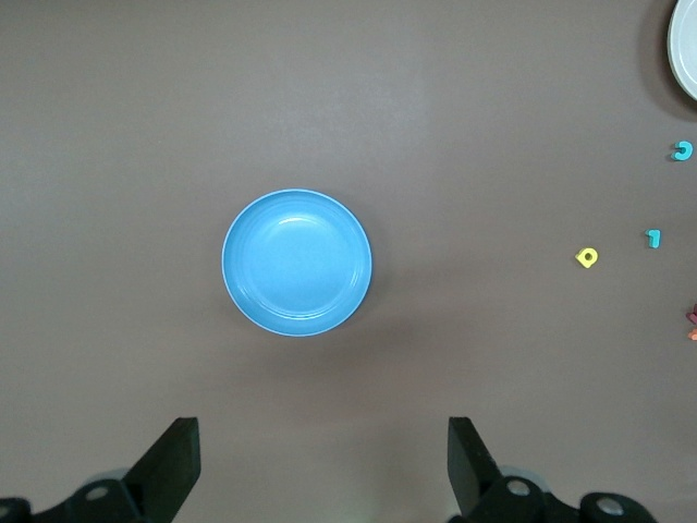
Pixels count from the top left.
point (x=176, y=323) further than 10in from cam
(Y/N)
Y.
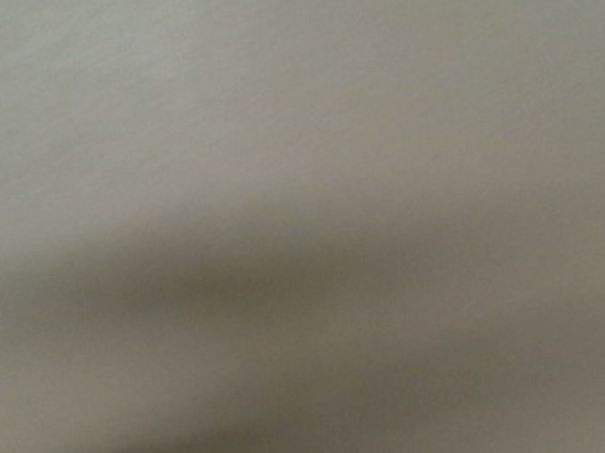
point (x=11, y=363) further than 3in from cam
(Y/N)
Y.
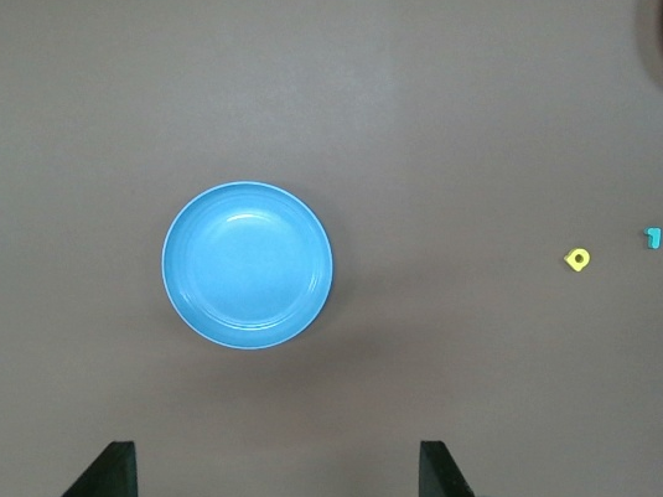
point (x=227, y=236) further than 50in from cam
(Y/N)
N.
